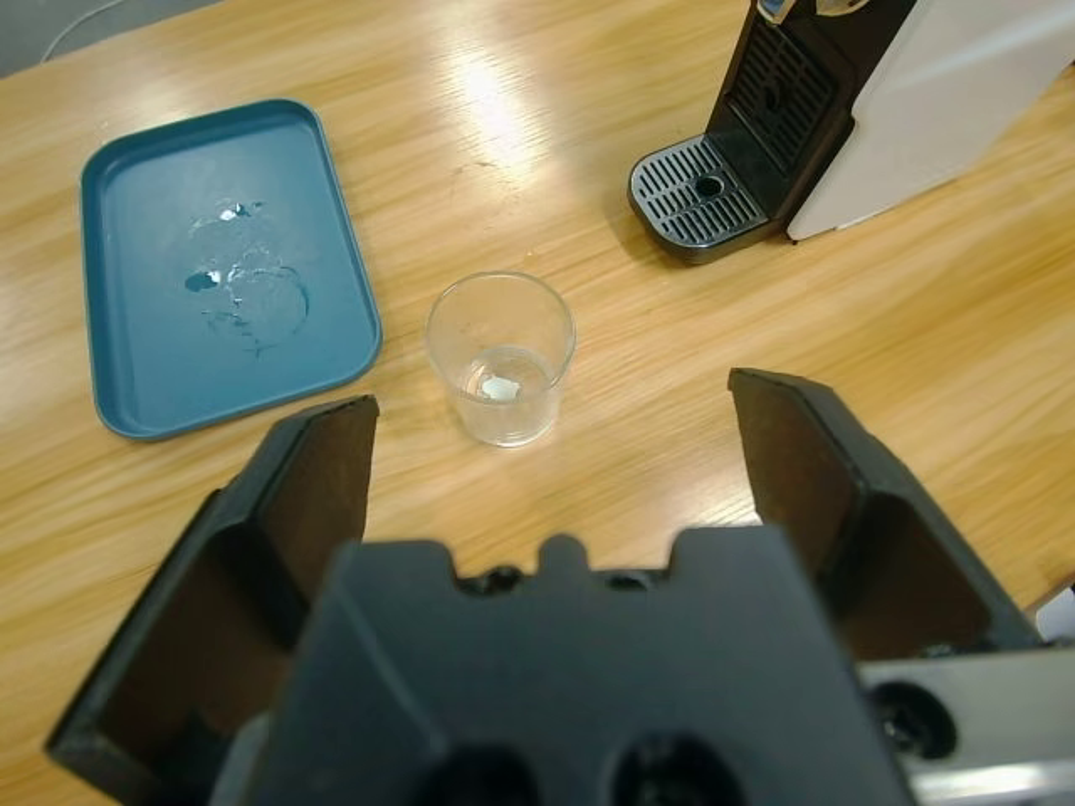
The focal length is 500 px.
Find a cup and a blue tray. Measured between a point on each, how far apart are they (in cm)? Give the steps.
Cup: pixel (499, 358), depth: about 31.8 cm
Blue tray: pixel (217, 279), depth: about 32.9 cm
Gap across the image: about 19.5 cm
Depth gap = 32.9 - 31.8 = 1.1 cm
Straight-line distance = sqrt(gap across the image^2 + depth gap^2) = sqrt(19.5^2 + 1.1^2) = 19.5 cm
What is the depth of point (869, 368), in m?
0.332
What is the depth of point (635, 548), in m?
0.291
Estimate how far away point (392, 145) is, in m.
0.370
